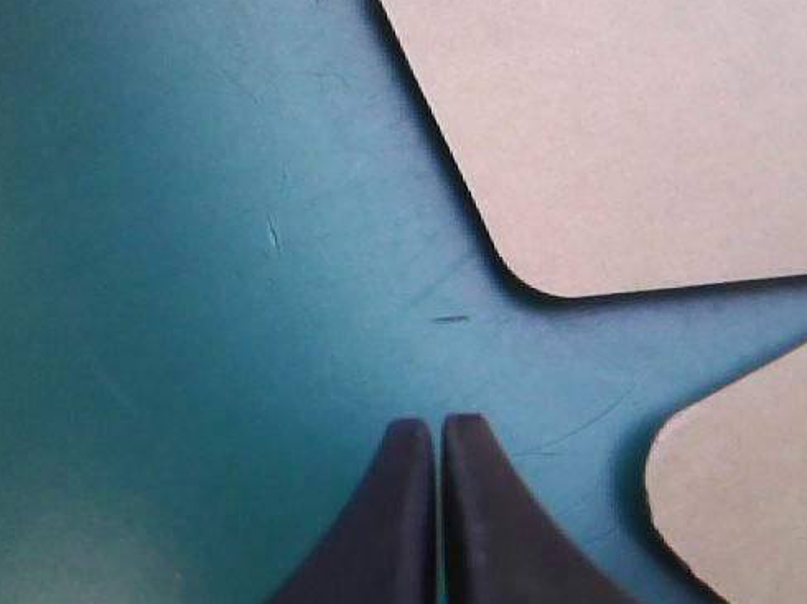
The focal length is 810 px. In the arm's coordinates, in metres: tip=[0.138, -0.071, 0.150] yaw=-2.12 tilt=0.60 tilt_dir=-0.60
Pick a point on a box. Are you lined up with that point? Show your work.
Box: pixel (700, 91)
Where the gripper would land if lowered straight down: (428, 469)
Offset right in the image ≈ 0.076 m
Offset up in the image ≈ 0.098 m
Image right, in the arm's axes = (cos(yaw), sin(yaw)) = (cos(-2.12), sin(-2.12)) = (-0.522, -0.853)
Image up, in the arm's axes = (-sin(yaw), cos(yaw)) = (0.853, -0.522)
Move = offset right × image right + offset up × image up = 0.076 × (-0.522, -0.853) + 0.098 × (0.853, -0.522) = (0.044, -0.116) m
New position = tip + move = (0.138, -0.071) + (0.044, -0.116) = (0.182, -0.187) m
Distance to move = √(0.044² + (-0.116)²) = 0.124 m
Lined up (within 0.02 m)? 0.124 ≥ 0.02, so no
